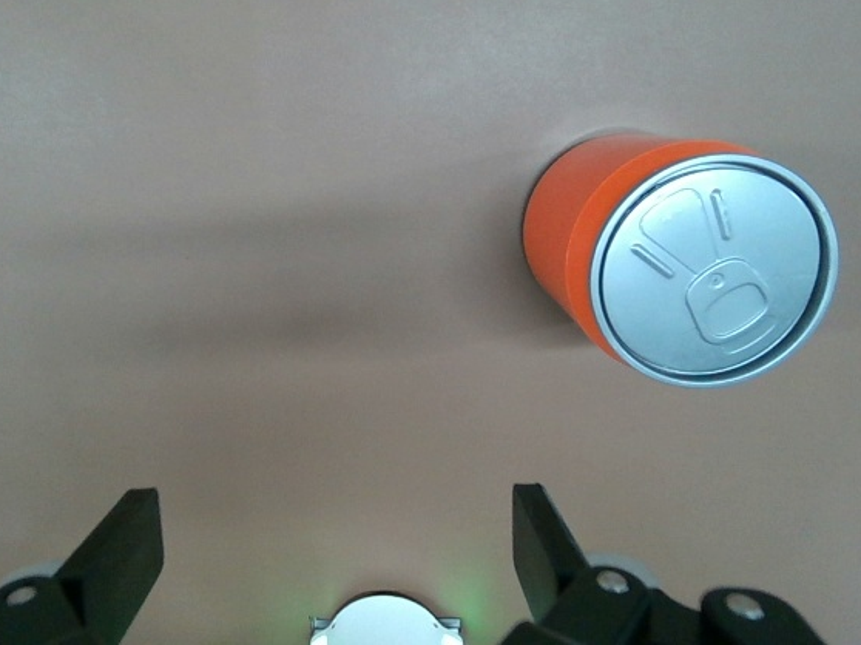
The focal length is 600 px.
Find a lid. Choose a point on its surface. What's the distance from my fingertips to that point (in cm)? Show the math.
Where the fingertips would meet: pixel (337, 494), depth: about 16.4 cm
Lid: pixel (715, 273), depth: about 40.7 cm
Forward = object depth - fingertip depth = 40.7 - 16.4 = 24.3 cm
Right of the fingertips: about 24.3 cm
Down from the fingertips: about -6.2 cm
Distance = sqrt(forward^2 + right^2 + down^2) = sqrt(24.3^2 + 24.3^2 + (-6.2)^2) = 34.9 cm
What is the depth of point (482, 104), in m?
0.58
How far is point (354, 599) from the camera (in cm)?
73.1
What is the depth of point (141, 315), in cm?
65.8
